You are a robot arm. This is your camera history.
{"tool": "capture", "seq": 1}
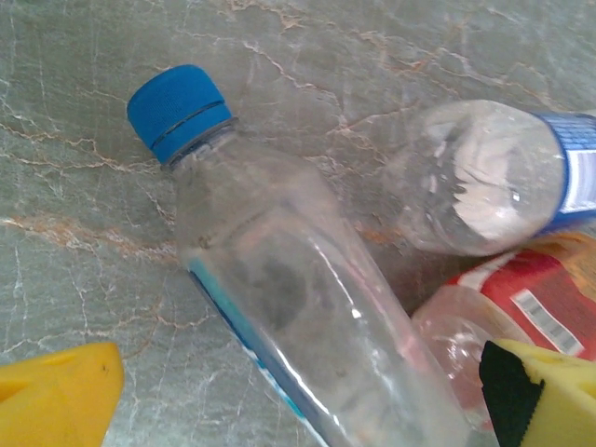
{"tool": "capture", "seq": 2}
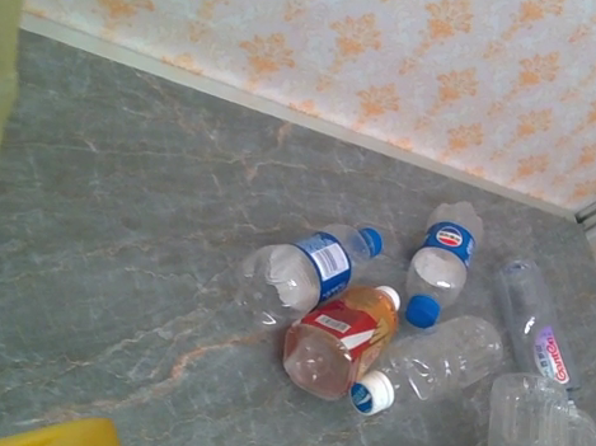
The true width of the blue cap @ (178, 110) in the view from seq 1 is 2.9 cm.
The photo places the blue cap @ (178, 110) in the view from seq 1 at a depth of 11.0 cm.
